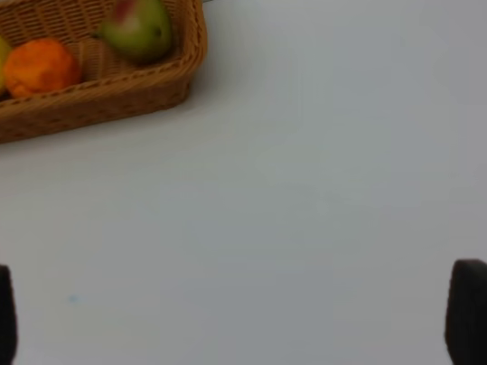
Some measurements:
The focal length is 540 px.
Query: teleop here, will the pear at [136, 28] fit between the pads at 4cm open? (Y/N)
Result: N
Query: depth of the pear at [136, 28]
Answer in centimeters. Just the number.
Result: 54.7
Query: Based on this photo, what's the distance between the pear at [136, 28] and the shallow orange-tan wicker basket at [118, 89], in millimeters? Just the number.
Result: 87
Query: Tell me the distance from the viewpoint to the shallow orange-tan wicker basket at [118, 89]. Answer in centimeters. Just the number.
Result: 49.4
